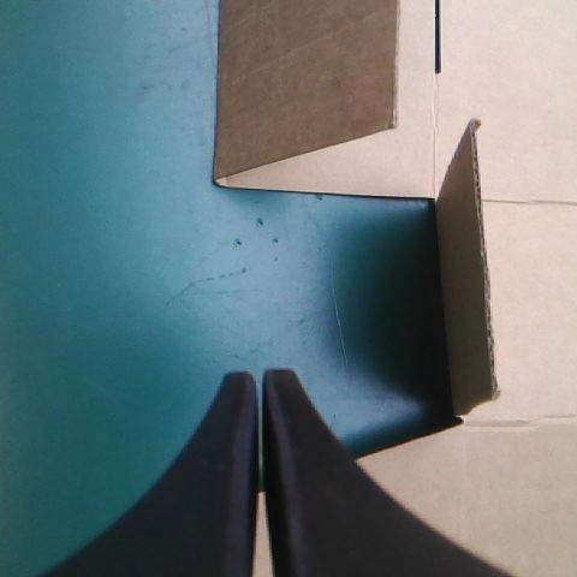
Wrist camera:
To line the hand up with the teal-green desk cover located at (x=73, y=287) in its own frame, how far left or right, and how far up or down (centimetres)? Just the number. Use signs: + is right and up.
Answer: [-7.7, -2.9]
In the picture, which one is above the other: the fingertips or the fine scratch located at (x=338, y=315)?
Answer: The fine scratch located at (x=338, y=315)
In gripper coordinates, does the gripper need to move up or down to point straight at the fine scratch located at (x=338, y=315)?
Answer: down
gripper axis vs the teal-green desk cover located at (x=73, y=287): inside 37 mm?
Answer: Nope
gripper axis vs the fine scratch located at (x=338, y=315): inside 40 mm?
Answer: Nope
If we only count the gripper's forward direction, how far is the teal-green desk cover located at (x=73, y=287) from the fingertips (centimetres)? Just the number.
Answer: 13.1
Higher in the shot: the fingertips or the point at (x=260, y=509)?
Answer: The fingertips
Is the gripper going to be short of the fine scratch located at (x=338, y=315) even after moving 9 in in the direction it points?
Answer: Nope
